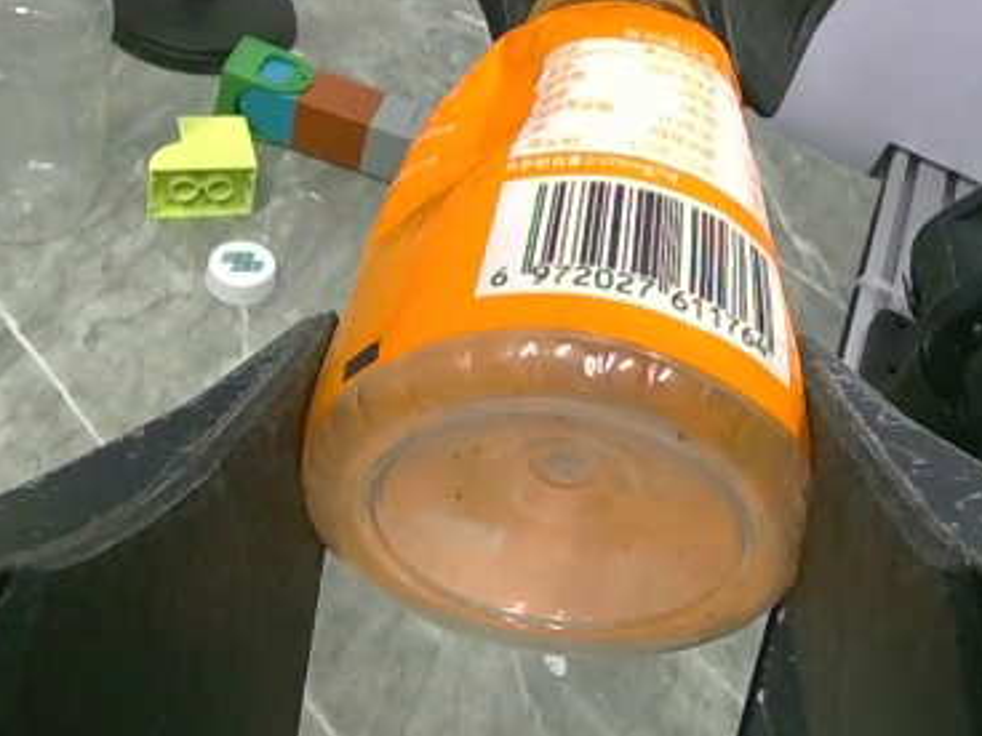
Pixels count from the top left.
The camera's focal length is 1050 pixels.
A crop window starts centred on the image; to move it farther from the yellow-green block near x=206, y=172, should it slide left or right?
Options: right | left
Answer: right
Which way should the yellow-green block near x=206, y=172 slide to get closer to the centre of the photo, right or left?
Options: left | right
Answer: right
